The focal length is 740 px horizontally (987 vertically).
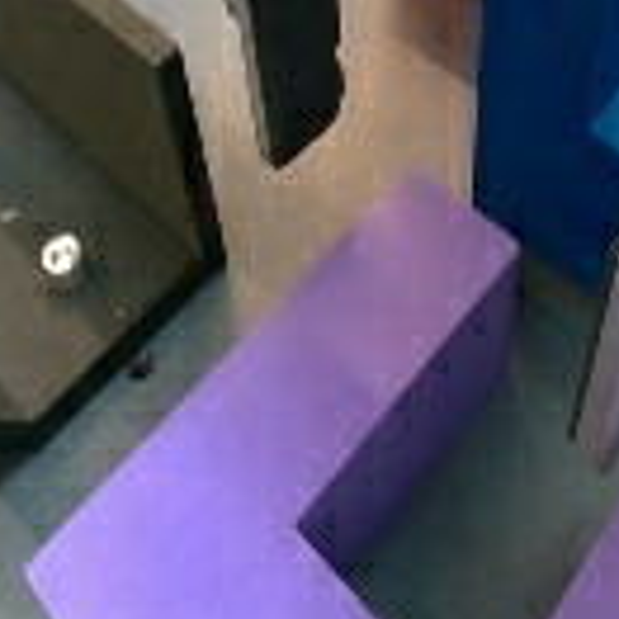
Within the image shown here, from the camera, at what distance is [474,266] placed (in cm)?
14.8

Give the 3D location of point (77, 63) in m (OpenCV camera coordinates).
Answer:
(-0.055, -0.044, 0.192)

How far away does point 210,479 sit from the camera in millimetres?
130

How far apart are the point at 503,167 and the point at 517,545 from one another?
0.072 m

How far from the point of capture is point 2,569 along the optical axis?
0.162m

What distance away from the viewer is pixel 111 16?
0.172m

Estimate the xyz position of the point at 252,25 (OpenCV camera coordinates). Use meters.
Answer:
(-0.011, -0.045, 0.165)

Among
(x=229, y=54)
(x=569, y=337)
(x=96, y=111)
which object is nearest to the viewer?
(x=569, y=337)

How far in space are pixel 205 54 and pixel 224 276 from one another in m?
0.075

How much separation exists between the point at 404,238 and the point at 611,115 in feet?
0.166

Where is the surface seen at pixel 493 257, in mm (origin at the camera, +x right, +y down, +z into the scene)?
(38, -8, 148)

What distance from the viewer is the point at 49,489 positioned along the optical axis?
171mm

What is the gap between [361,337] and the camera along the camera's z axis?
0.142 metres

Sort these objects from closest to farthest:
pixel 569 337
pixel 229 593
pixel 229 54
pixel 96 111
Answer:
pixel 229 593
pixel 569 337
pixel 96 111
pixel 229 54

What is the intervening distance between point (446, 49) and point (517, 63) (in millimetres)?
75

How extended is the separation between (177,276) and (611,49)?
108mm

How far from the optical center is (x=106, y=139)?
0.660 ft

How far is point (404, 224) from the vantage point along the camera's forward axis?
156 millimetres

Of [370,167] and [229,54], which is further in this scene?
[229,54]

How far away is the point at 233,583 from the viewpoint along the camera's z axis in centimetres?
12.0

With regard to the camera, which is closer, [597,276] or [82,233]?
[597,276]

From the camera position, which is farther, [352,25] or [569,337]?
[352,25]
